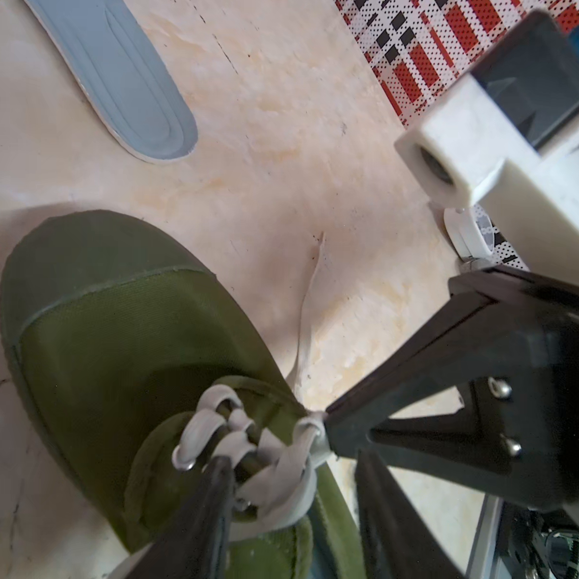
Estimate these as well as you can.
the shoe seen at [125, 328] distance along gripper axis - 51 mm
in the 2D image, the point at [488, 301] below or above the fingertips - Above
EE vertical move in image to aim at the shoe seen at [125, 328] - Up
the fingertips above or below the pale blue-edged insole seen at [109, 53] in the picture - Below
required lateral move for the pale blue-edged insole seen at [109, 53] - Left
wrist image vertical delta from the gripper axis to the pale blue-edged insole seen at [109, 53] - 120 mm up
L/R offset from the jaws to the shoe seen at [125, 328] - 70 mm left
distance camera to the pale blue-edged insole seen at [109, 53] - 218 mm
